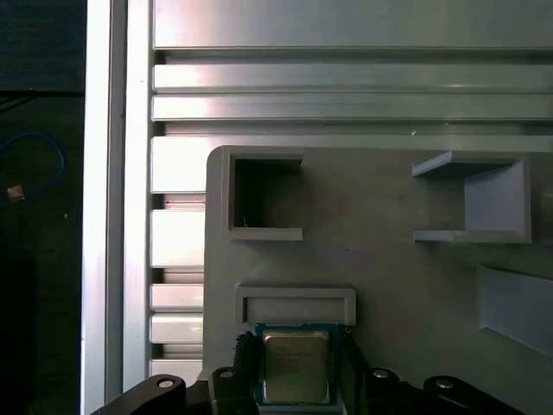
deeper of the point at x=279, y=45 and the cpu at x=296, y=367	the point at x=279, y=45
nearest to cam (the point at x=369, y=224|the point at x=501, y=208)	the point at x=501, y=208
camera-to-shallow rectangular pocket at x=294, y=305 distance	0.166 metres
